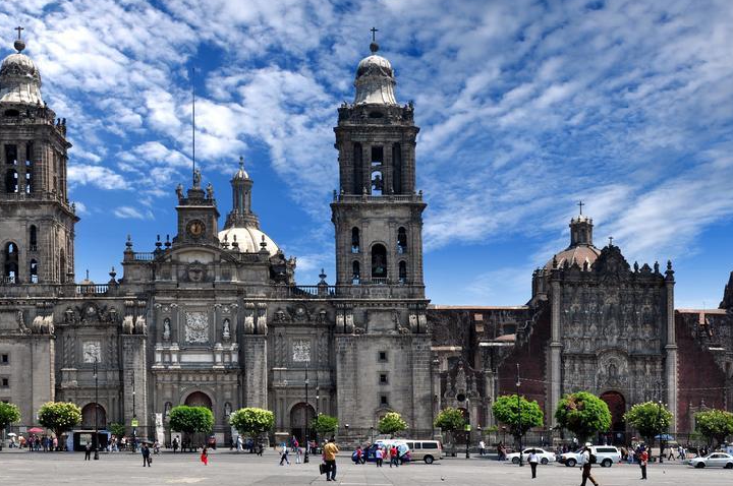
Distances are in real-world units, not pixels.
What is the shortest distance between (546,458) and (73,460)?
1169 inches

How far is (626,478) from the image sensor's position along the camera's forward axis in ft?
170

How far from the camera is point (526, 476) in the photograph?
53.3 metres

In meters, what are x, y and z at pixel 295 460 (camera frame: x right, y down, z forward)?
(-4.47, 13.75, 70.50)

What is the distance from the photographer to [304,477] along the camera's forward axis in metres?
48.5

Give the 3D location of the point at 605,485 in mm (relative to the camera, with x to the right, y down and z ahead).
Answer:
(9686, 9856, 45200)

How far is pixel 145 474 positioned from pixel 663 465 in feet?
119

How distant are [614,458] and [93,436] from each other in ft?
113

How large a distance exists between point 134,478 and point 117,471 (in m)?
6.99

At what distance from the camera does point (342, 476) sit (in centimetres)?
5020

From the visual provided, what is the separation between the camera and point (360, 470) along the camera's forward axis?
57269 millimetres

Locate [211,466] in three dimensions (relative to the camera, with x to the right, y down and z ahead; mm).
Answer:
(-8379, 12067, 60217)

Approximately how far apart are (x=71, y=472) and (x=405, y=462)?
79.8 feet

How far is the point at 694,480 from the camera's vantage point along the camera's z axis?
1991 inches

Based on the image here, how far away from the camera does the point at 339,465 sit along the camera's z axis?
64163mm

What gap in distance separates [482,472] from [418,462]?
14512 millimetres

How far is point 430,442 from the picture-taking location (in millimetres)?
72077

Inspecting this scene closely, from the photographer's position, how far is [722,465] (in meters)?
67.6
